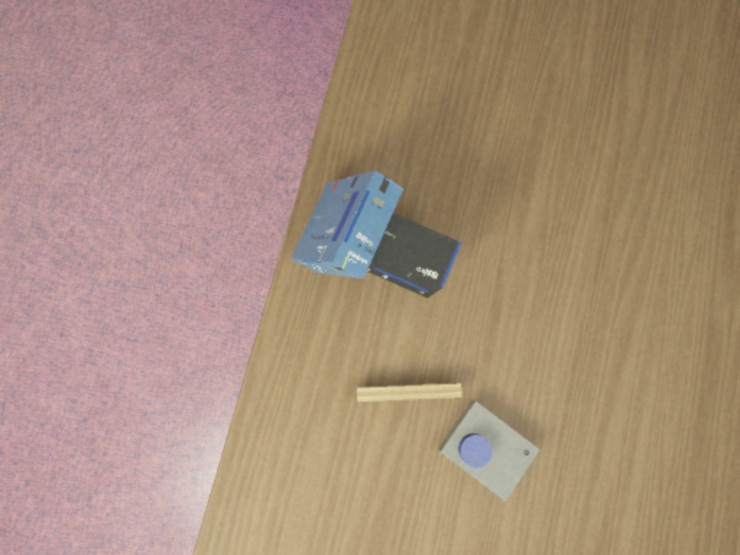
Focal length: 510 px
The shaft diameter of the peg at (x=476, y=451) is 37 millimetres.
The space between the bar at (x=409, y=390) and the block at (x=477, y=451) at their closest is 17 millimetres.
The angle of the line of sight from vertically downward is 9 deg.
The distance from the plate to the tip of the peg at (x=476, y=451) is 15 millimetres.
